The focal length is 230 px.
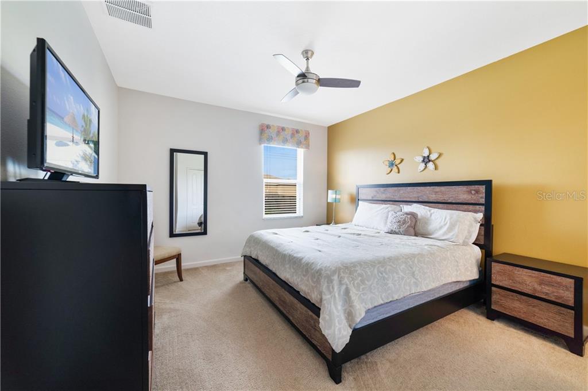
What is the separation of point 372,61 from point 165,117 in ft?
10.1

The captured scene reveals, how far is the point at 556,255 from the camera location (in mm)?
2236

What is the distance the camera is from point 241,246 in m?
4.25

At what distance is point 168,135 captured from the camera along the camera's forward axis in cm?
363

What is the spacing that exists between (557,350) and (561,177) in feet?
5.00

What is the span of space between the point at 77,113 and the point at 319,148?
4.38 m

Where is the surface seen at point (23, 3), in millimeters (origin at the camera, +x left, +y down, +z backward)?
(1250, -886, -1072)

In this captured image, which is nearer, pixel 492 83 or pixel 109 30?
pixel 109 30

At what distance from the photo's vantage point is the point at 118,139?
10.7ft

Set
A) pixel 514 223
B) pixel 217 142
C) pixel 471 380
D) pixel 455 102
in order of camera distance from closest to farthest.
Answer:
1. pixel 471 380
2. pixel 514 223
3. pixel 455 102
4. pixel 217 142

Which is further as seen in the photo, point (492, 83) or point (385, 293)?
point (492, 83)

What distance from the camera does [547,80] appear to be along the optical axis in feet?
7.51

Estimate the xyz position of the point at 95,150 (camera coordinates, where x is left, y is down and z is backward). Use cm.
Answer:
(127, -29, -149)

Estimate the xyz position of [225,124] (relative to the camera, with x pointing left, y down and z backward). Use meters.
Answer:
(1.20, -1.24, -4.06)

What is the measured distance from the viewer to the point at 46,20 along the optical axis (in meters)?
1.28

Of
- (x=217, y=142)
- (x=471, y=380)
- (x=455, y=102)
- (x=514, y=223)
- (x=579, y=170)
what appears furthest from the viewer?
(x=217, y=142)

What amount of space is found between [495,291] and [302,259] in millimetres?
1949

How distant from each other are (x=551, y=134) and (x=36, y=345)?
3836 millimetres

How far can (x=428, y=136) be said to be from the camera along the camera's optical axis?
11.0 feet

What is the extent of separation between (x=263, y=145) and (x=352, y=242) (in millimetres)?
2694

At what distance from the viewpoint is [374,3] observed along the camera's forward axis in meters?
1.81

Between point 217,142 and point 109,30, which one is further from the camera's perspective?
point 217,142

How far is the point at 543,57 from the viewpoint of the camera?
2.30 metres
